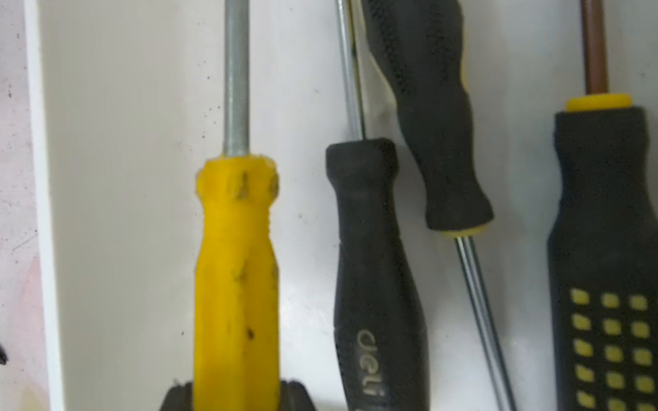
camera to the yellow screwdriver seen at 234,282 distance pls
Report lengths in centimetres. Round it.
About 9 centimetres.
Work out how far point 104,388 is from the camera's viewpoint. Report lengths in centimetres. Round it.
The camera is 14 centimetres from point 104,388.
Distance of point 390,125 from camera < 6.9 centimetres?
No
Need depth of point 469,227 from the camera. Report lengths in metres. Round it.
It's roughly 0.14 metres from the lens.
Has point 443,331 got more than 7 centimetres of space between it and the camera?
Yes
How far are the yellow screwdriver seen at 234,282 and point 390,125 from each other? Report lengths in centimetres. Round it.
Around 9 centimetres, point to point.
